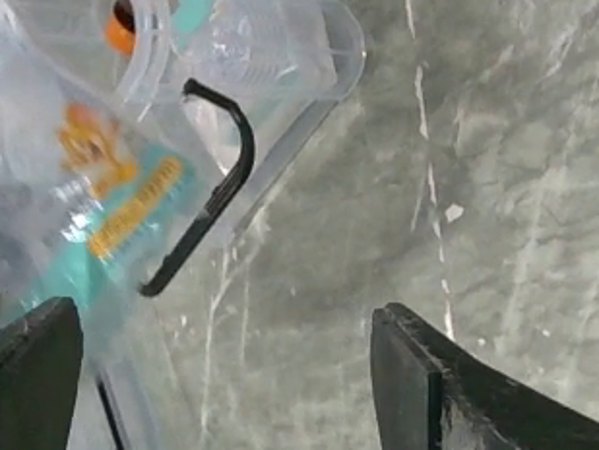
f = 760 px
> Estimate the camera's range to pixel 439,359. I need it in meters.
Approximately 0.11 m.
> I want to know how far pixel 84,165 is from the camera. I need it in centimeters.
Around 14 cm.
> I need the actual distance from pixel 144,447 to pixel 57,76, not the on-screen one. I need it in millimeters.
Roughly 405 mm in a straight line.
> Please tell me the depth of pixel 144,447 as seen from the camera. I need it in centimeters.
50 cm.
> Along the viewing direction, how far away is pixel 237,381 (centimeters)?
It's roughly 43 cm from the lens.
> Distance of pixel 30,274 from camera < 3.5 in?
Nope
